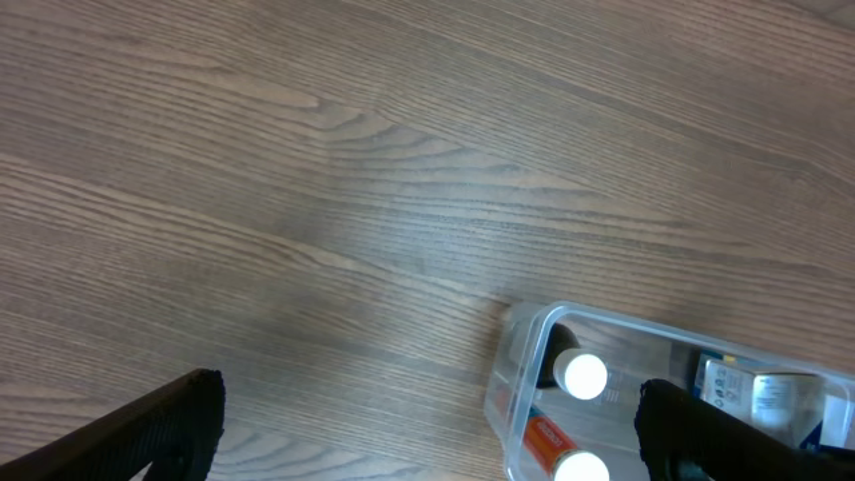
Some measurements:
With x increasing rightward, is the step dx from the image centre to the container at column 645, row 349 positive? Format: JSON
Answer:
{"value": "yes"}
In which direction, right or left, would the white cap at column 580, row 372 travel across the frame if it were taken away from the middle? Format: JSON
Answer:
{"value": "right"}
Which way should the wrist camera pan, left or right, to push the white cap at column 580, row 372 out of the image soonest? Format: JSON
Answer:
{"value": "left"}
